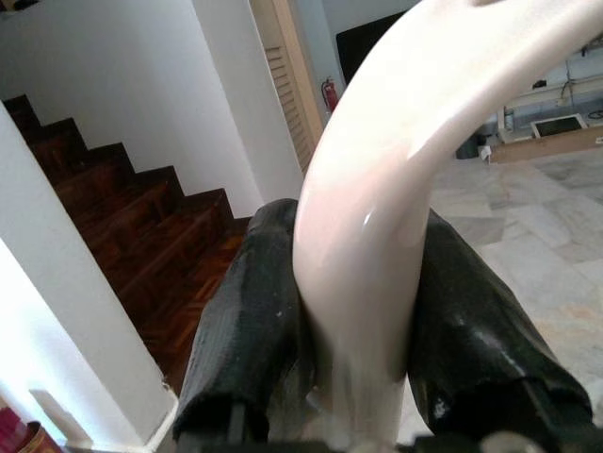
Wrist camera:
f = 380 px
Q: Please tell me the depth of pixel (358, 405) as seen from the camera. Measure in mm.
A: 72
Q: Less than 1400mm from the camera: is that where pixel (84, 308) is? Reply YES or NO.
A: YES.
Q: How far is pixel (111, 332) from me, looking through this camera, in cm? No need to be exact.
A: 88
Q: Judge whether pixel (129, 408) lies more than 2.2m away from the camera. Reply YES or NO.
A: NO.
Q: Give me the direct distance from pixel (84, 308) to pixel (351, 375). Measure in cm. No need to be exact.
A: 92
